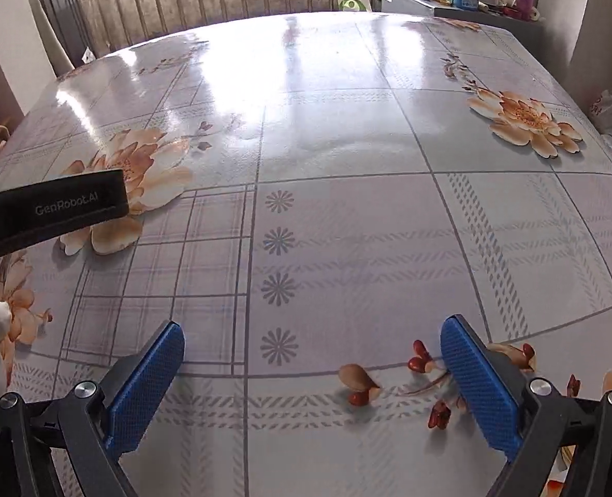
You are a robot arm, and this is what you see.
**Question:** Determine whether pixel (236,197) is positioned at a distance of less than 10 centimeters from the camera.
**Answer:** nope

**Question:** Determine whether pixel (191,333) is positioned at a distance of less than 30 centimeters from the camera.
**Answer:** yep

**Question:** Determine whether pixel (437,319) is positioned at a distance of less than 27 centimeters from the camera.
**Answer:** yep

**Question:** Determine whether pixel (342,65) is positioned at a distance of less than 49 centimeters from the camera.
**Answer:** yep

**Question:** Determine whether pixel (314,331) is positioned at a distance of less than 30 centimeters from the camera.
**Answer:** yep

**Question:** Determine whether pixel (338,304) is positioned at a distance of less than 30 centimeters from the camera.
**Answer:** yep

